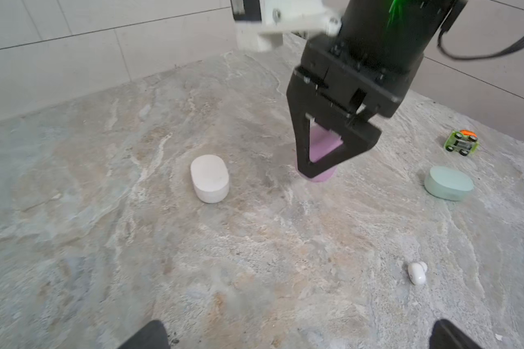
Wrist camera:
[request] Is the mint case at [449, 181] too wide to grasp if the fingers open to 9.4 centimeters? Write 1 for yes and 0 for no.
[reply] 0
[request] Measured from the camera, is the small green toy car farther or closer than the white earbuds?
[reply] Farther
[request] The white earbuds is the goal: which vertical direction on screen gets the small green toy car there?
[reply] Down
